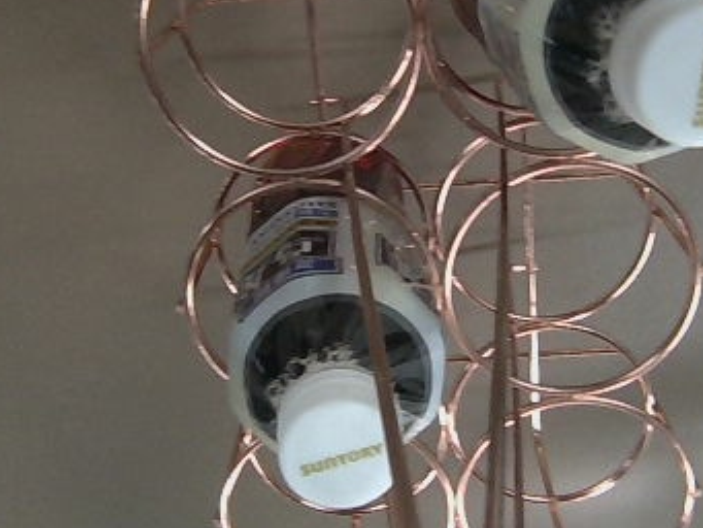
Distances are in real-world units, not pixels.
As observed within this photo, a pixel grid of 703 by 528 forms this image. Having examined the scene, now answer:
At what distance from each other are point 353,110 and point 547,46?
19.3cm

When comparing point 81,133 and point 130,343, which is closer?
point 81,133

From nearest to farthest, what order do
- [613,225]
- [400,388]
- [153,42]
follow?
1. [400,388]
2. [153,42]
3. [613,225]

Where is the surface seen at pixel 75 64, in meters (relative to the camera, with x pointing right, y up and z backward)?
(-0.125, 0.091, -0.440)

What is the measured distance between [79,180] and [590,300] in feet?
0.88

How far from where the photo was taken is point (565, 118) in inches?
9.79

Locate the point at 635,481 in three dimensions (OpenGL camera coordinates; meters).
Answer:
(0.167, -0.128, -0.562)

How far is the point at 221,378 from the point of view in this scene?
1.679 ft

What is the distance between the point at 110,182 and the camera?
0.46 metres

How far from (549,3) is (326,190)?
0.14 metres

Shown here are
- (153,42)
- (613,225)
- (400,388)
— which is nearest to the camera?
(400,388)

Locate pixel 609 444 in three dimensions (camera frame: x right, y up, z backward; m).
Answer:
(0.148, -0.104, -0.550)

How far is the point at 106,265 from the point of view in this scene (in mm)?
481

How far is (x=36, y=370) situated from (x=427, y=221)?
21.4cm

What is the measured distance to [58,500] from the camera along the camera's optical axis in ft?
1.76

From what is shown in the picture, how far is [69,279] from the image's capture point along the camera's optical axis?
19.03 inches

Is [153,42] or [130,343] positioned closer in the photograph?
[153,42]

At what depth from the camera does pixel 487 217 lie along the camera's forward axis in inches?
19.07

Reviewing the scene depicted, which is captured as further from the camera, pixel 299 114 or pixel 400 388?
pixel 299 114

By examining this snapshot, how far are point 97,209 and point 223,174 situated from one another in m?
0.06

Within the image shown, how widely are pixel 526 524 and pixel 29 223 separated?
1.070 feet

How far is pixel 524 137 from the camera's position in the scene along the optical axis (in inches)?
18.27

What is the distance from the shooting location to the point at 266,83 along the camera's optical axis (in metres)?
0.45
